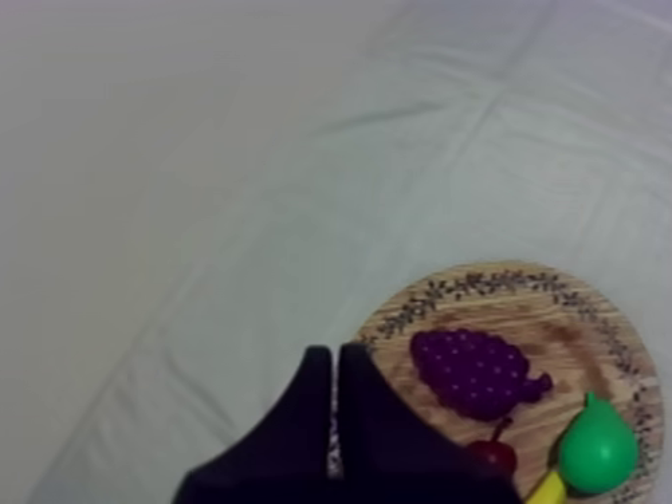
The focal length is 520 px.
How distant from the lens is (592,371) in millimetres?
436

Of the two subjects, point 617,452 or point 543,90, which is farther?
point 543,90

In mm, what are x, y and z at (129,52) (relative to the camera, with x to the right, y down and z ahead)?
(-204, -199, 460)

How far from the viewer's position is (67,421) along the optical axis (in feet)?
1.863

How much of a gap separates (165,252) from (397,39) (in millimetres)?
441

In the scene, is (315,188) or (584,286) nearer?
(584,286)

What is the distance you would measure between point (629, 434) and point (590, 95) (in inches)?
16.14

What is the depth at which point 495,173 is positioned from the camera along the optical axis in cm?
56.2

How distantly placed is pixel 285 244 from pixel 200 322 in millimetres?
136

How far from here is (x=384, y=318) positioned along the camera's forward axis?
0.517 metres

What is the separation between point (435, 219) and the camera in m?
0.562

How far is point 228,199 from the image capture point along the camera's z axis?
0.643 m

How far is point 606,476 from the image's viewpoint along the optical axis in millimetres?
351

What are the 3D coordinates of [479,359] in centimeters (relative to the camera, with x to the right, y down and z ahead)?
(12.4, 9.3, 43.0)

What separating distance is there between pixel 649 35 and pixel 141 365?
0.808 metres

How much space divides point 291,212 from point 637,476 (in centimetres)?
47.7

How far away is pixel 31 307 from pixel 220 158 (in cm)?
28.0

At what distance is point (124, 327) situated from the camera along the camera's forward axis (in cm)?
59.1

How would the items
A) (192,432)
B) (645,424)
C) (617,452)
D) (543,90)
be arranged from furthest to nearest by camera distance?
(543,90) → (192,432) → (645,424) → (617,452)

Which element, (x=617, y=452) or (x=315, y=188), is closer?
(x=617, y=452)

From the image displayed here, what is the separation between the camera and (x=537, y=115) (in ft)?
1.903

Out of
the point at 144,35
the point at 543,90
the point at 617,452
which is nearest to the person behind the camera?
the point at 617,452

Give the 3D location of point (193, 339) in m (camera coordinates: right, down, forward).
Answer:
(-0.165, 0.102, 0.584)
